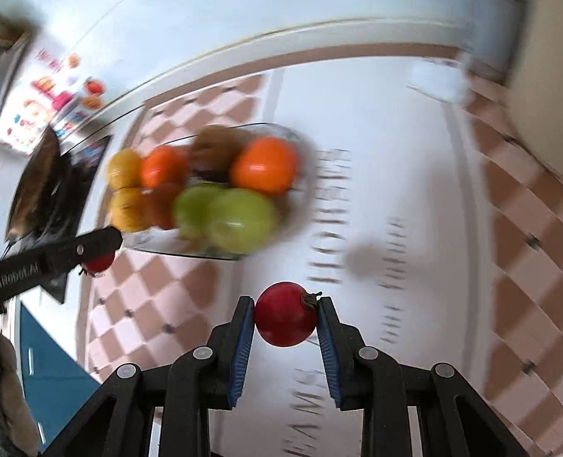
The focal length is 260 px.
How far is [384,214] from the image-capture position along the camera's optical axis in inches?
8.89

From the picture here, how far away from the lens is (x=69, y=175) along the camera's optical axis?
1.414ft

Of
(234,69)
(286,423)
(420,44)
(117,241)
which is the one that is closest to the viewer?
(117,241)

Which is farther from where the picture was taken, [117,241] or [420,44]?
[420,44]

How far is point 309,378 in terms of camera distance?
20.1cm

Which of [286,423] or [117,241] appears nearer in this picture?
[117,241]

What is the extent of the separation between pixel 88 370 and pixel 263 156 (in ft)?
1.481

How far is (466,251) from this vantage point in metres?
0.187

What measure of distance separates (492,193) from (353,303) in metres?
0.181

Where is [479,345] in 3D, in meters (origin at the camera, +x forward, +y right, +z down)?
(0.156, 0.172, 0.100)

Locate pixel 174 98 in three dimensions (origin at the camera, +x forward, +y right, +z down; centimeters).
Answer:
(42.6, -20.8, -25.5)

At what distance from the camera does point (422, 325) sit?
0.600ft

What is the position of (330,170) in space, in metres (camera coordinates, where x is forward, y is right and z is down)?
(0.259, 0.051, -0.061)

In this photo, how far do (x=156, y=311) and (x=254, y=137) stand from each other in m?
0.240

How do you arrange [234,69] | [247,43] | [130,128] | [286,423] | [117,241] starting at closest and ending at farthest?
[117,241] → [286,423] → [247,43] → [234,69] → [130,128]

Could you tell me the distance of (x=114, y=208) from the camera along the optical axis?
10.99 inches

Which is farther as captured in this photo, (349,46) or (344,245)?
(349,46)

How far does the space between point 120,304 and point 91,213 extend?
9.10 inches

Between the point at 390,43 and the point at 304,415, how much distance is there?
0.491 meters

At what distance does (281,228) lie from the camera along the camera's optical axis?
25.7 centimetres

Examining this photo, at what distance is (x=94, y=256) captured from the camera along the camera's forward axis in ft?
0.474

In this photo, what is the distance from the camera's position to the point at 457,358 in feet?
0.528

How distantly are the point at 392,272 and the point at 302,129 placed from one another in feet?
0.625
